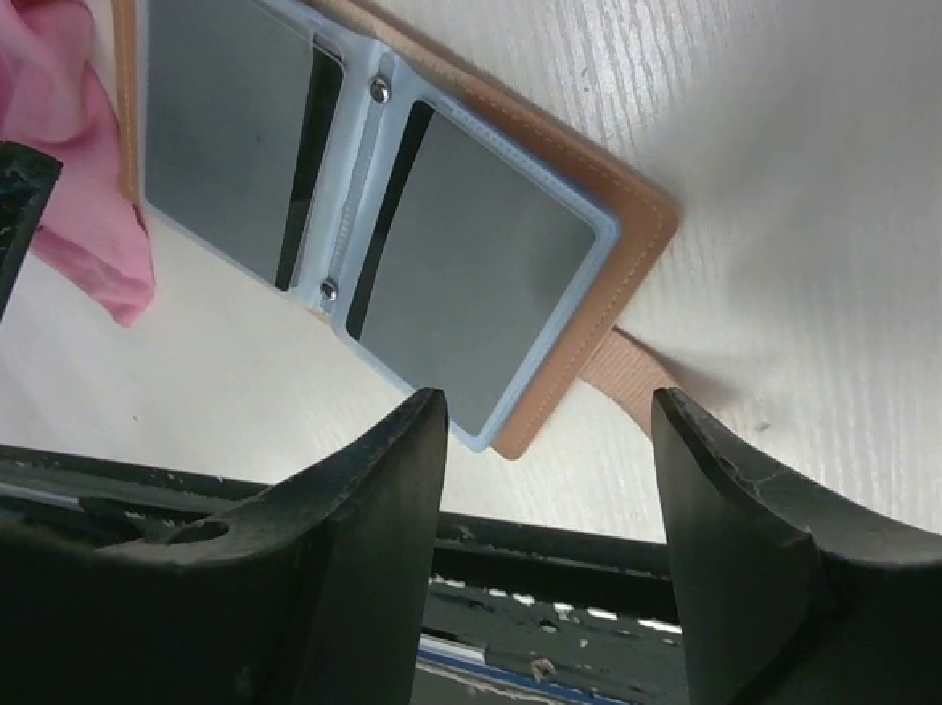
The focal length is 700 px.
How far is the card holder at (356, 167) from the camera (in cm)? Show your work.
Physical size ~ 16.5 cm
Edge pixels: (114, 12), (607, 347)
Size in the image = sqrt((607 - 114)**2 + (347 - 12)**2) = 596 px
Distance = focal length * physical size / size in the image = 700 * 16.5 / 596 = 19.4 cm
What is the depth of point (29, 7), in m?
0.187
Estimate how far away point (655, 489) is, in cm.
21.0
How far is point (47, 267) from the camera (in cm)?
28.5
